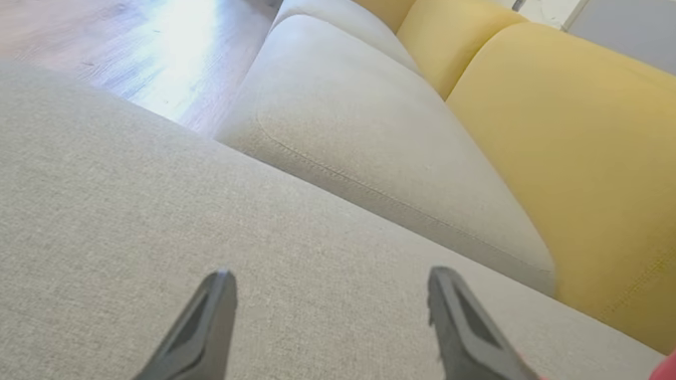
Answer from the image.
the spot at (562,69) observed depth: 44.8in
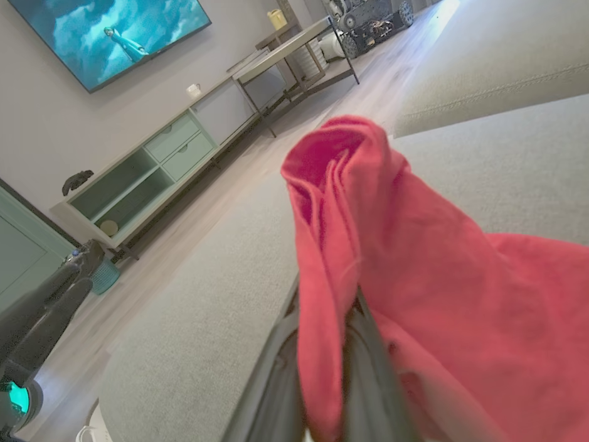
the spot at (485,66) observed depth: 19.2in
